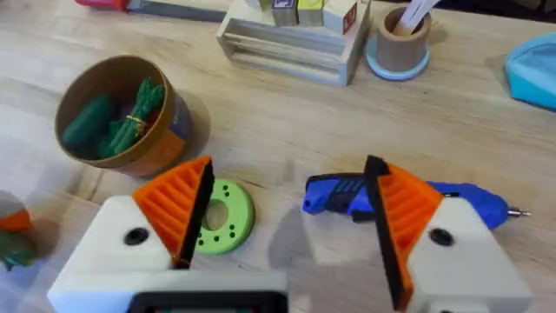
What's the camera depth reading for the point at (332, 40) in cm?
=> 39.9 cm
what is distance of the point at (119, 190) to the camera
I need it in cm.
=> 43.2 cm
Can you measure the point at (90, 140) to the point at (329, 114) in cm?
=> 29.4 cm
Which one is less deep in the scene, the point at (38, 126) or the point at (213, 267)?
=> the point at (213, 267)
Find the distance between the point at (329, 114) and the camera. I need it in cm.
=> 41.9 cm
